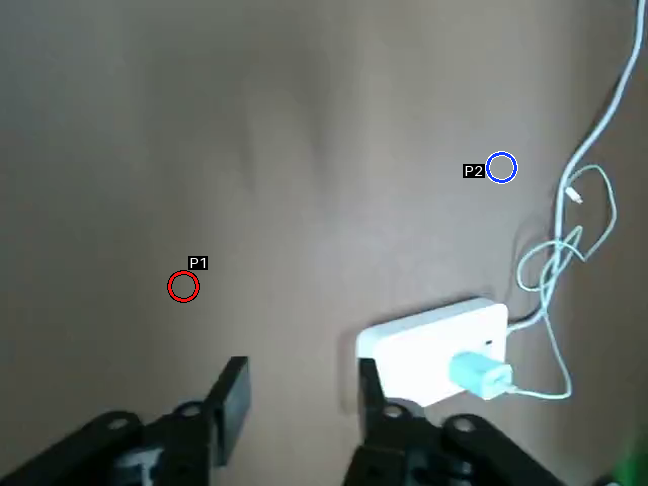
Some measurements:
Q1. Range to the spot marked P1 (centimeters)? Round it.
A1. 28

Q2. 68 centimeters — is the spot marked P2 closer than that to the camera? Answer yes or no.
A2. yes

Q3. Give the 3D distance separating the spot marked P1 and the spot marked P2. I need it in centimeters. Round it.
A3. 35

